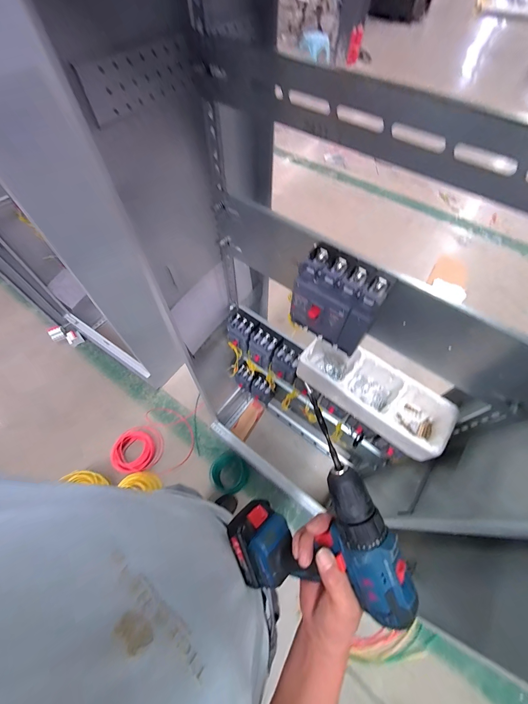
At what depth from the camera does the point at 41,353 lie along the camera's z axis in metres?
1.725

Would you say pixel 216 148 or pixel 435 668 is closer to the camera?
pixel 216 148

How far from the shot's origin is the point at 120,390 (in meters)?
1.687

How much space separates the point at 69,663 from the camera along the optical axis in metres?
0.170

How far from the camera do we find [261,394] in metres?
1.086

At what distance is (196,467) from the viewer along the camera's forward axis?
4.773 ft

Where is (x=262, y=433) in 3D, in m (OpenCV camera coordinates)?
(-0.010, 0.443, 1.551)

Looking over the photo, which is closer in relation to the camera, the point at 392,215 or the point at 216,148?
the point at 216,148

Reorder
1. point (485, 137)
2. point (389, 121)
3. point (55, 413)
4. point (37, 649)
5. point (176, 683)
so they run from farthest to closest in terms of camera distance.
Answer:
1. point (55, 413)
2. point (389, 121)
3. point (485, 137)
4. point (176, 683)
5. point (37, 649)

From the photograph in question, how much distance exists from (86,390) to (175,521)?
1.655 m

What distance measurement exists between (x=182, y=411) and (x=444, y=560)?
135.9 centimetres

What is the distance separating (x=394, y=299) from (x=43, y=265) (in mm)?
1601

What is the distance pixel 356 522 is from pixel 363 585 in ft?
0.208

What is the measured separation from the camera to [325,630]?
32.1 centimetres

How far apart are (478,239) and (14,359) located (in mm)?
3347

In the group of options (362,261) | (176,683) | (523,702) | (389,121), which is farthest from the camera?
(523,702)

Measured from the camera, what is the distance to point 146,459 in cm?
145.9

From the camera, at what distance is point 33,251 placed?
52.98 inches

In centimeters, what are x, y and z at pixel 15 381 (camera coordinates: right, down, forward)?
(-144.2, 17.2, 165.6)

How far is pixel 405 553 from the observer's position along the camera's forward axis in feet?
2.332

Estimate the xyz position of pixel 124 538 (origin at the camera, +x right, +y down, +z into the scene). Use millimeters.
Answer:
(-129, 173, 268)

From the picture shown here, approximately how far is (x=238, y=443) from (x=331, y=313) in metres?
1.021

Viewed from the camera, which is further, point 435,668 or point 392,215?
point 392,215
